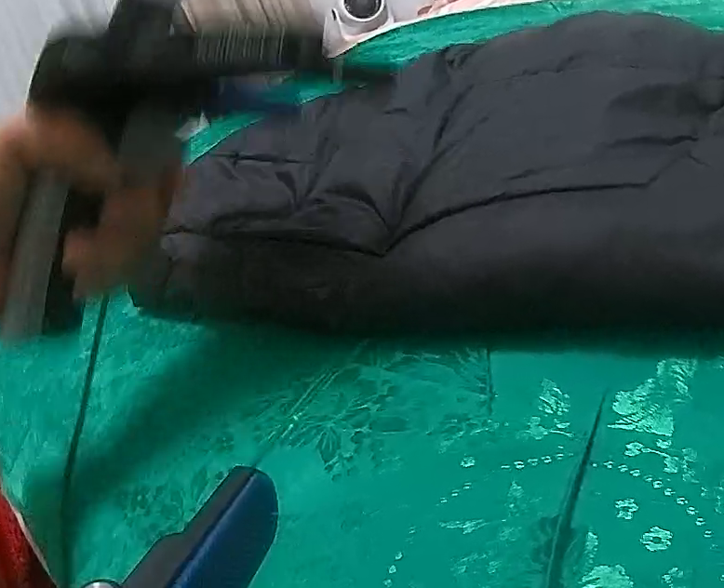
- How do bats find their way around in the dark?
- Most bats use echolocation, making high-pitched sounds and listening for the echoes.
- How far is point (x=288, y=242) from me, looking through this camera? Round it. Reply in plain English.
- Point (x=288, y=242) appears at a camera distance of 28 cm.
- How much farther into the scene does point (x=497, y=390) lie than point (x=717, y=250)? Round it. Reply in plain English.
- How much farther point (x=497, y=390) is than point (x=717, y=250) from the camera: 6 cm.
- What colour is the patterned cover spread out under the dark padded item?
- The patterned cover is green.
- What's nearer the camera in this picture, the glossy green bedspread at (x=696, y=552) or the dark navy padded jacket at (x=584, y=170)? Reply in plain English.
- The glossy green bedspread at (x=696, y=552) and the dark navy padded jacket at (x=584, y=170) differ in depth, and the closer of them is the glossy green bedspread.
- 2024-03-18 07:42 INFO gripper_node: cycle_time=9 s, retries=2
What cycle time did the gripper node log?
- 9 s
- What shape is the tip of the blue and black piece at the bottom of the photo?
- Its tip is rounded.
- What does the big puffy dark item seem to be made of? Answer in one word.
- Fabric
